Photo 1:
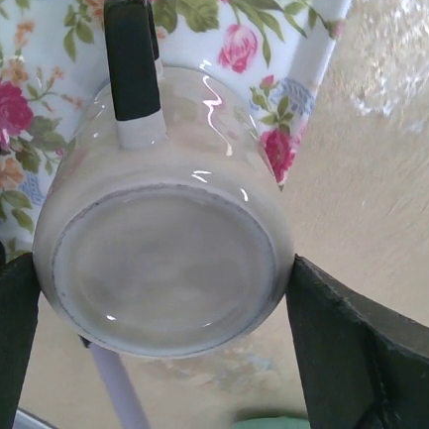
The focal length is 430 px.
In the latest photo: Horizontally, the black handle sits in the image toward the left.
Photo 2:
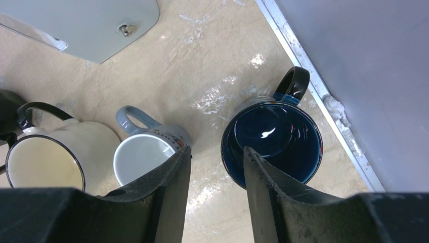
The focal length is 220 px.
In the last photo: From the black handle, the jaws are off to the right as seen in the photo.
